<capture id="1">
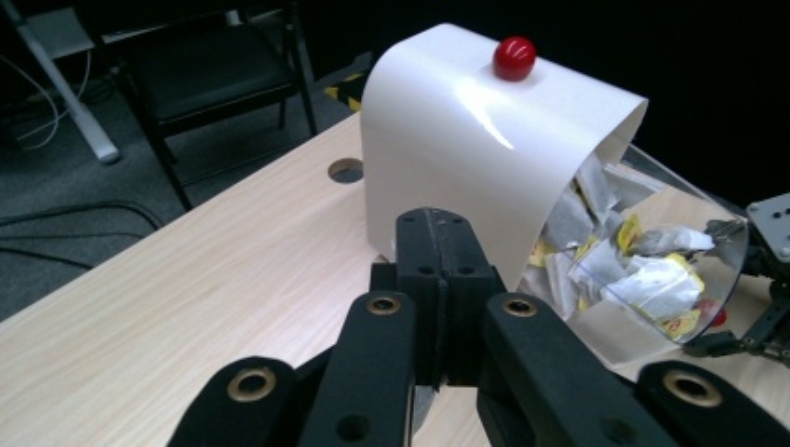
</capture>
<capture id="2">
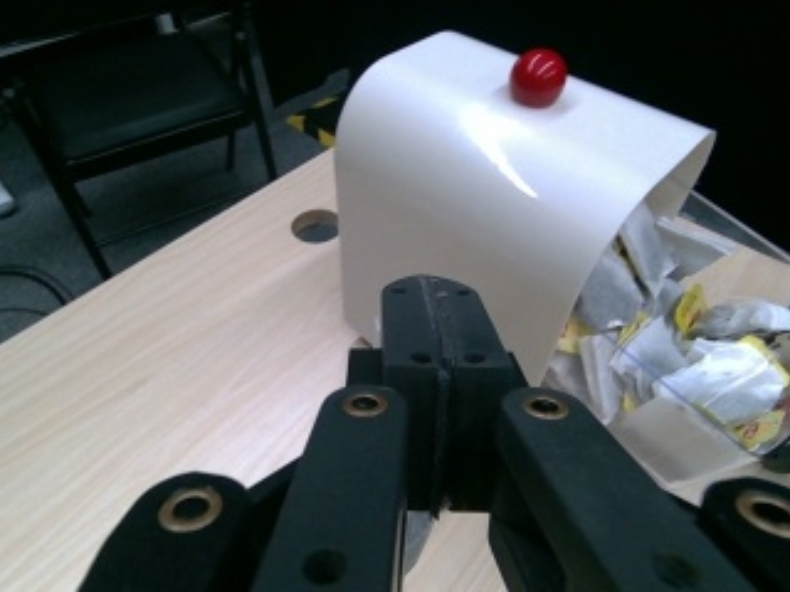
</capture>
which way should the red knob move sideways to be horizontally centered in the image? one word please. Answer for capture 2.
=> left
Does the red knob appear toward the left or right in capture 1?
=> right
